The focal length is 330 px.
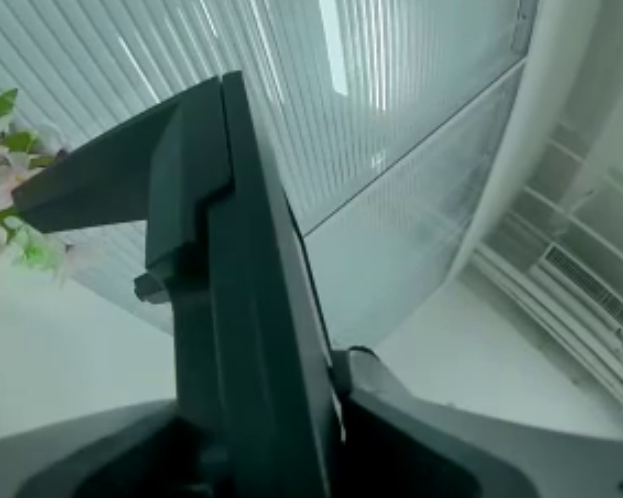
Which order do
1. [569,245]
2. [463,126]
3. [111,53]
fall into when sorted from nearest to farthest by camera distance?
[111,53] < [463,126] < [569,245]

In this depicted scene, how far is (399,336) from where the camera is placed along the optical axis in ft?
9.552

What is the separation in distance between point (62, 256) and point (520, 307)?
11.715ft

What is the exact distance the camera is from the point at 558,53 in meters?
1.293

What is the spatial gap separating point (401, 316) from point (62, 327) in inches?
103.18

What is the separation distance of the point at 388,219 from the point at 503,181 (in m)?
1.285

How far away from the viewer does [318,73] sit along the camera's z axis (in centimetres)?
56.3

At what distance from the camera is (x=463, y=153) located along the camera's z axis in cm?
126.0

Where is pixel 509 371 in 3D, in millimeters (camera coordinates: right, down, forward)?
(1794, 1101, 2741)

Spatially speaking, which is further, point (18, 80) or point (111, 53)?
point (111, 53)

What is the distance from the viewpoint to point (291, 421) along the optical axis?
0.073 m

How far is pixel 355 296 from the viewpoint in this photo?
1521mm

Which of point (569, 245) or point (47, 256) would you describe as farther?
point (569, 245)

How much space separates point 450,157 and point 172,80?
1.069m

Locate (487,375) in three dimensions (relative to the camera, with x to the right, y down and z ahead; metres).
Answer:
(1.572, 1.122, 2.740)

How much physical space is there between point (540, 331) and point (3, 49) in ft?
12.371

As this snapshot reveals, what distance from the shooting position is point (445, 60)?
0.791 m

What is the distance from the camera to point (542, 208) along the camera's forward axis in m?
2.650

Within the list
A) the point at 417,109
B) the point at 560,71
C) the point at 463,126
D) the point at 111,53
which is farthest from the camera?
the point at 560,71

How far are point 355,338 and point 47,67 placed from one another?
2075 mm

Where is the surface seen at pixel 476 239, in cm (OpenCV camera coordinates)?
(134.1, -7.2, 259.6)

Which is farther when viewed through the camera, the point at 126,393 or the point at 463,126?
the point at 463,126

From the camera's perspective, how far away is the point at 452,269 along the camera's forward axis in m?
2.798
